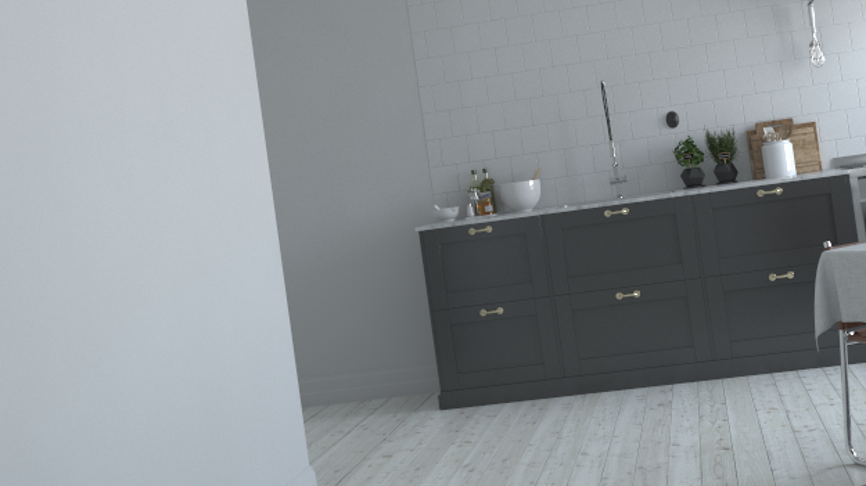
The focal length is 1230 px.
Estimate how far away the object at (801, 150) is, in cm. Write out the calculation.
Opposite edges: (749, 152), (819, 144)
True size ≈ 41.4 cm
Apparent size = √((819 − 749)² + (152 − 144)²) = 70 px
Distance = focal length × true size ÷ apparent size = 1230 × 41.4 ÷ 70 = 727.5 cm
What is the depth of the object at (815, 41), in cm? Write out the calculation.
Opposite edges: (812, 2), (814, 66)
True size ≈ 37.2 cm
Apparent size = √((814 − 812)² + (66 − 2)²) = 64 px
Distance = focal length × true size ÷ apparent size = 1230 × 37.2 ÷ 64 = 714.9 cm
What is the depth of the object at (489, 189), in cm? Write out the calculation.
Opposite edges: (486, 169), (488, 212)
True size ≈ 26.3 cm
Apparent size = √((488 − 486)² + (212 − 169)²) = 43 px
Distance = focal length × true size ÷ apparent size = 1230 × 26.3 ÷ 43 = 752.3 cm
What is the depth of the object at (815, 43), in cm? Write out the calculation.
Opposite edges: (811, 1), (814, 67)
True size ≈ 38.1 cm
Apparent size = √((814 − 811)² + (67 − 1)²) = 66 px
Distance = focal length × true size ÷ apparent size = 1230 × 38.1 ÷ 66 = 710.0 cm
